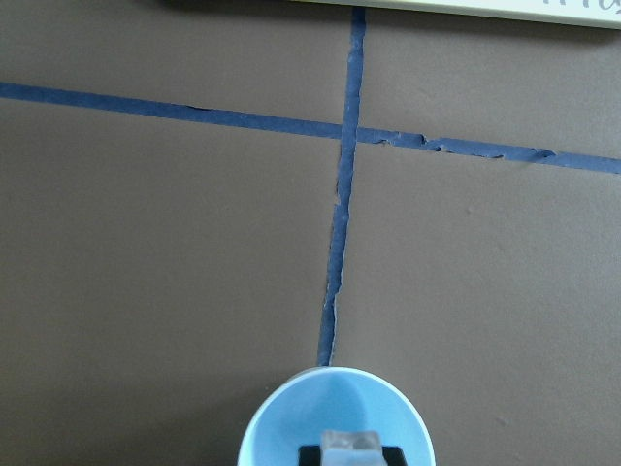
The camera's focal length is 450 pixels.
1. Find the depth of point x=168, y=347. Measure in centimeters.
25.7 cm.
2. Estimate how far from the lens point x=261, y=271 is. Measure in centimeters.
26.7 cm.
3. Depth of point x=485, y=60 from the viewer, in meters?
0.296 m.
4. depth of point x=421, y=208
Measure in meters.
0.278 m.
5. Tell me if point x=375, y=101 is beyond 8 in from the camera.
Yes.
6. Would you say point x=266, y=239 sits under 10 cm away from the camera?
No.
